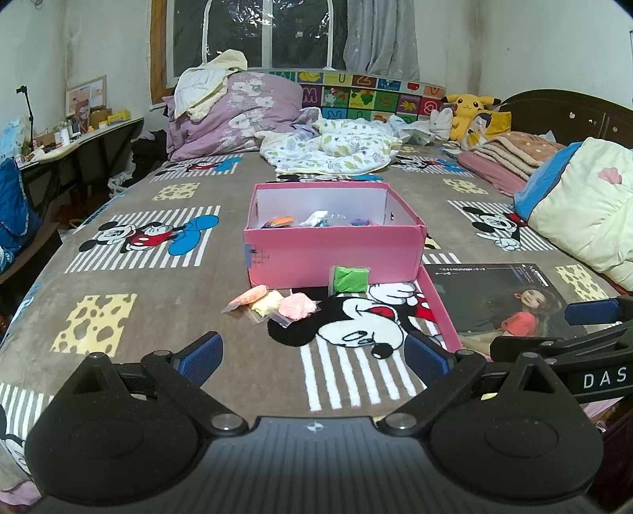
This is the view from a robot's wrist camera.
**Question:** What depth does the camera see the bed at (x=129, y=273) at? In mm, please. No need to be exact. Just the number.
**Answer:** 492

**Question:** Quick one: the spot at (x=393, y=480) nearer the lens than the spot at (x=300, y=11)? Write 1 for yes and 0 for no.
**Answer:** 1

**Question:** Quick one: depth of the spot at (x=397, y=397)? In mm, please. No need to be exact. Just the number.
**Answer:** 317

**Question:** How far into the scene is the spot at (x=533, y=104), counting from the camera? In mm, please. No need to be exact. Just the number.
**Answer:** 1144

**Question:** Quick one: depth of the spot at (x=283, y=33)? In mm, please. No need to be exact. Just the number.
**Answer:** 1446

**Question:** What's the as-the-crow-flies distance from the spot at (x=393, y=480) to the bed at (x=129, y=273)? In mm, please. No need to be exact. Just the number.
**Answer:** 583

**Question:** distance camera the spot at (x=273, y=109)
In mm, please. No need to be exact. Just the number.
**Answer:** 1318

